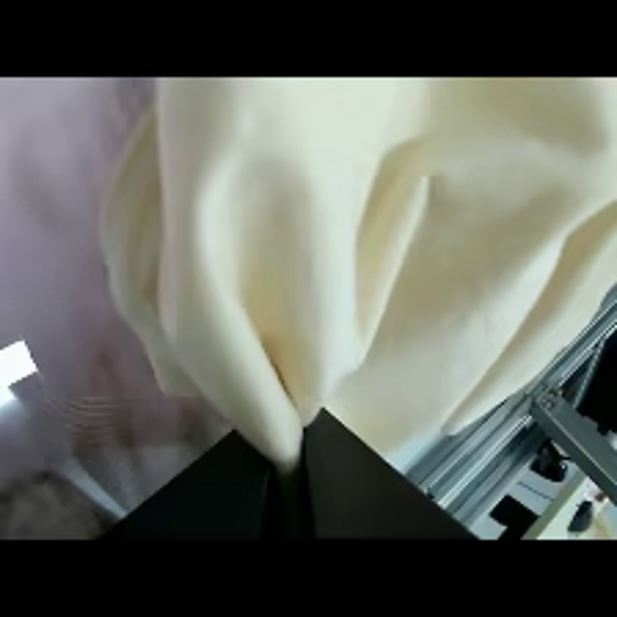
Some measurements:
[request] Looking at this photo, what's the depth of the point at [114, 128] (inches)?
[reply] approximately 7 in
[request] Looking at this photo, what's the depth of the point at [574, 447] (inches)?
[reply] approximately 20 in
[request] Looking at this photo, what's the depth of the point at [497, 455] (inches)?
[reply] approximately 21 in
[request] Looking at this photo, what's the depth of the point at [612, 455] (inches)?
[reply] approximately 20 in
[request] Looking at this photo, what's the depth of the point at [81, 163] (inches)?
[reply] approximately 7 in
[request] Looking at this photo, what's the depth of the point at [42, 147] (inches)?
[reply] approximately 7 in
